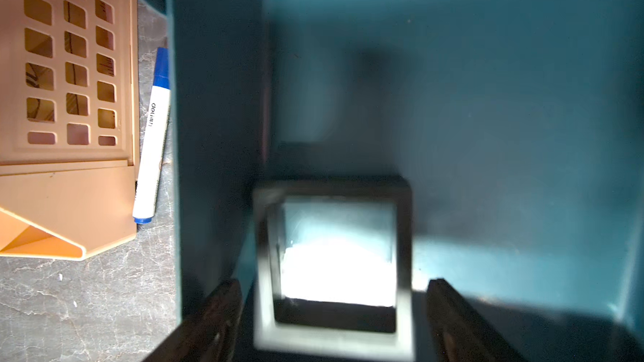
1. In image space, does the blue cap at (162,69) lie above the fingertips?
Yes.
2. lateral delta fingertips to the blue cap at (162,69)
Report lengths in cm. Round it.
Approximately 15 cm left.
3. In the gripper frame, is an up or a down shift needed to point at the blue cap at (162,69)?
It's up in the gripper's frame.
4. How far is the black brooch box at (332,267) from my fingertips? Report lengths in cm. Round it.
Looks like 3 cm.
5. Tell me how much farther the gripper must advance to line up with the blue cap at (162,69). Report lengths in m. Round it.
The blue cap at (162,69) is 0.15 m ahead.
